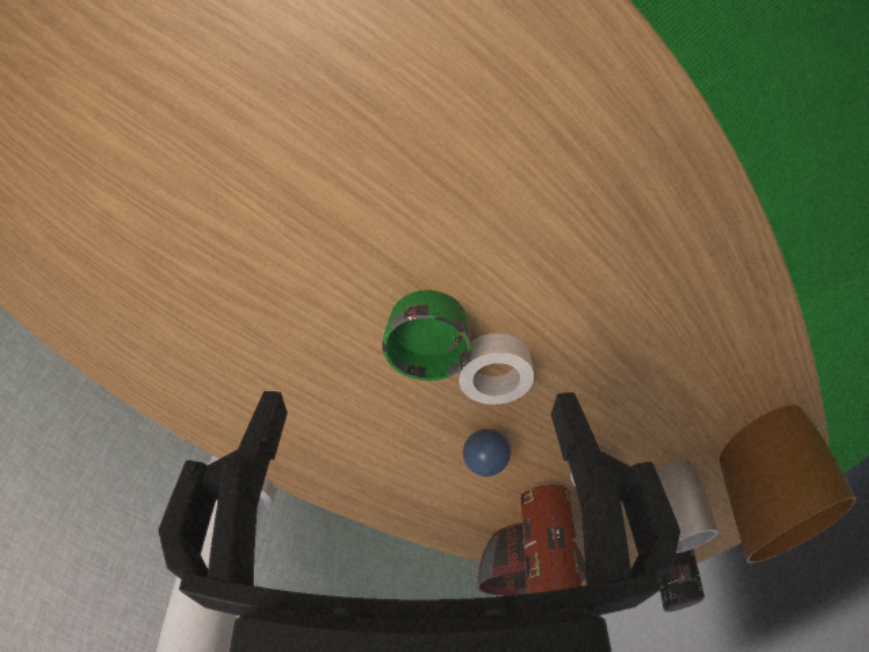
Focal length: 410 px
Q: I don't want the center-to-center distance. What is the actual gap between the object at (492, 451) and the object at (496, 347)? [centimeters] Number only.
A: 4.2
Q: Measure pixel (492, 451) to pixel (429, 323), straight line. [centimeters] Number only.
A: 11.9
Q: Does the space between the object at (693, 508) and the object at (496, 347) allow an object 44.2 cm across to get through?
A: No
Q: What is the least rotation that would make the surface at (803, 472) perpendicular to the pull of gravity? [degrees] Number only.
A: 88
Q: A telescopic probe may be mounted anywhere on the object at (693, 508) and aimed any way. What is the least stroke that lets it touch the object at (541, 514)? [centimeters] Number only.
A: 9.5
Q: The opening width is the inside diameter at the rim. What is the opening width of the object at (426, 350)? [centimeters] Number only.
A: 4.9
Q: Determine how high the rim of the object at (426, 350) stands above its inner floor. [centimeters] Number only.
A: 2.0
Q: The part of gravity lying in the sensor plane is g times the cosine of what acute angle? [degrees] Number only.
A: 51
